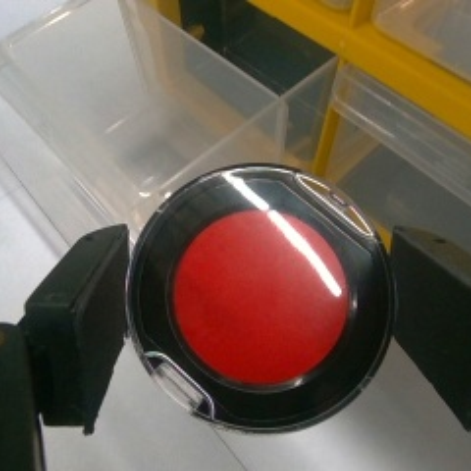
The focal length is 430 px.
**Does the round red disc measure less than 56 millimeters from side to side?
(A) No (B) Yes**
(B)

